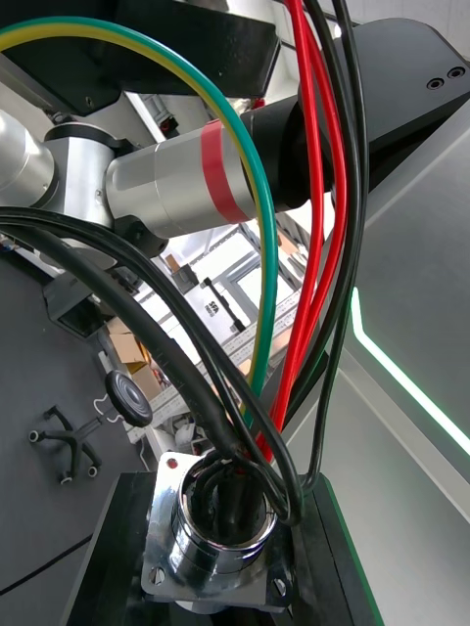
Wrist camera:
Which of these two is further from the camera: the flanged socket at pixel <211, 542>, the spot at pixel <358, 299>?
=> spot at pixel <358, 299>
Which of these two is further from the camera: the spot at pixel <385, 322>, the spot at pixel <123, 599>?
=> spot at pixel <385, 322>
Which of these two is further from the camera: the spot at pixel <81, 55>, the spot at pixel <444, 175>?
=> spot at pixel <444, 175>
Which of these two is further from the camera: the spot at pixel <392, 398>, the spot at pixel <38, 601>?
=> spot at pixel <38, 601>
Distance of the flanged socket at pixel <211, 542> relative to the spot at pixel <81, 55>, in cm?
=> 15.4
Distance, the spot at pixel <385, 322> to the spot at pixel <444, 175>, in cm?
=> 6.5
